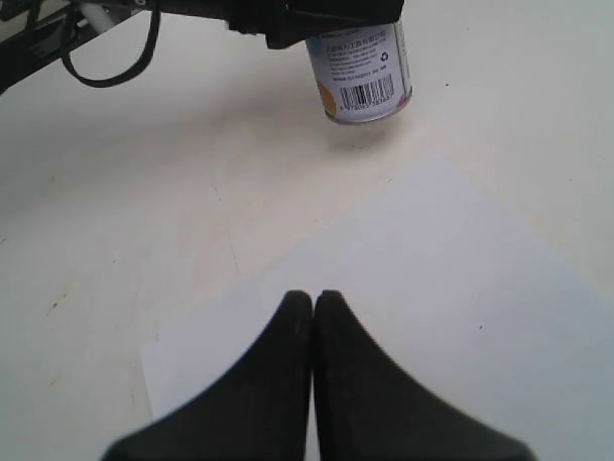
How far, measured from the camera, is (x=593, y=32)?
0.351 m

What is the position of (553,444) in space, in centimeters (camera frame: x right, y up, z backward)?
(9.8, -8.5, -20.3)

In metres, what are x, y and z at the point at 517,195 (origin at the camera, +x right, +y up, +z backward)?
(0.122, 0.021, -0.289)

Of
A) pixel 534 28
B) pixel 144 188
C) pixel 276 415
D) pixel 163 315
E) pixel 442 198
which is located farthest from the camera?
pixel 144 188

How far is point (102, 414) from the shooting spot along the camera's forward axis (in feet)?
1.017

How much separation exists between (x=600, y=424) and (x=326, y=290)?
14.9cm

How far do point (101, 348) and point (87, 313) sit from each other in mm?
42

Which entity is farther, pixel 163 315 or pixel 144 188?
pixel 144 188

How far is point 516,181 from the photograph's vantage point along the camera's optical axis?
29.6 centimetres

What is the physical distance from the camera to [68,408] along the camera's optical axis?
1.061 ft

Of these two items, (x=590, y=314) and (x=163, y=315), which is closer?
(x=590, y=314)

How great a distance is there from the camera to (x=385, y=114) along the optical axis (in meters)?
0.325

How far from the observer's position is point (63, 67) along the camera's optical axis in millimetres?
766

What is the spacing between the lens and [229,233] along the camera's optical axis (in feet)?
1.213

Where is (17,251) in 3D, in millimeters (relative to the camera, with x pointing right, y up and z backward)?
(-272, -20, -471)

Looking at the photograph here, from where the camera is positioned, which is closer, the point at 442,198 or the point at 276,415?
the point at 276,415

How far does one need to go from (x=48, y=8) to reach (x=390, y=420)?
4.776 ft

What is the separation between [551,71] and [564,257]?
160mm

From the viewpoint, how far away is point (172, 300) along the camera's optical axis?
349 millimetres

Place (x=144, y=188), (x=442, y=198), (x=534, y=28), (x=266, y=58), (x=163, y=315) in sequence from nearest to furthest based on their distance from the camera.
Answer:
(x=442, y=198) < (x=163, y=315) < (x=534, y=28) < (x=144, y=188) < (x=266, y=58)

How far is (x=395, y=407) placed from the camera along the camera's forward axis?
2.70 inches

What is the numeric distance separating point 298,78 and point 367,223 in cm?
21.8

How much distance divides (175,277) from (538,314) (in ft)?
0.787
